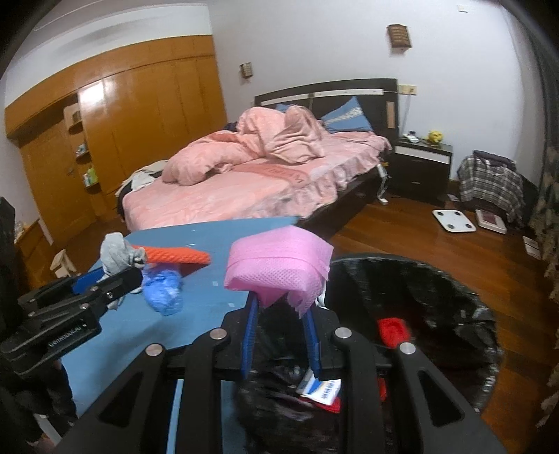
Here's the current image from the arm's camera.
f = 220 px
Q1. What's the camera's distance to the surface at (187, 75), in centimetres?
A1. From where the picture was taken, the surface at (187, 75) is about 243.4 centimetres away.

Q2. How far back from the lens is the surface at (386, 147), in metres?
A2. The surface at (386, 147) is at a depth of 1.562 metres.

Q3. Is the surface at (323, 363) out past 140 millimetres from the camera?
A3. No

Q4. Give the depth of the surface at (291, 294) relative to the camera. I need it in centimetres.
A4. The z-distance from the camera to the surface at (291, 294) is 9.4 centimetres.

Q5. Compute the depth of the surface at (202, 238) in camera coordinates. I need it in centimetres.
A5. Relative to the camera, the surface at (202, 238) sits at a depth of 49.0 centimetres.

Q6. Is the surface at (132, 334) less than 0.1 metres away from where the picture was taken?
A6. No

